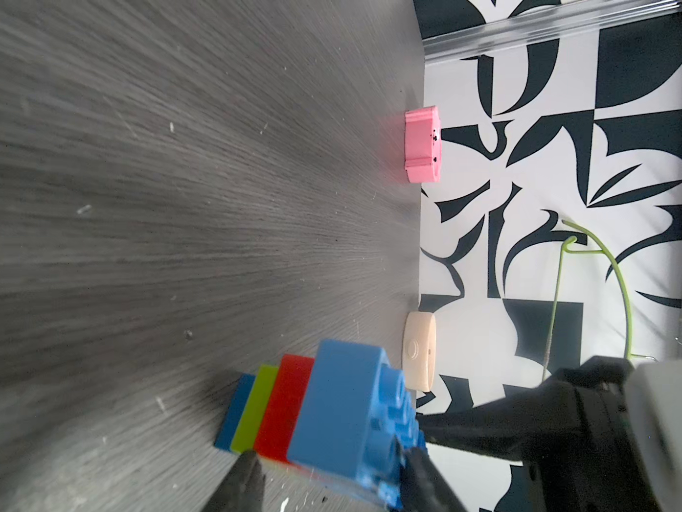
**From the gripper's perspective, how far above or below its aim is the top blue brick at x=358, y=412? Write numbers in words.**
up by two centimetres

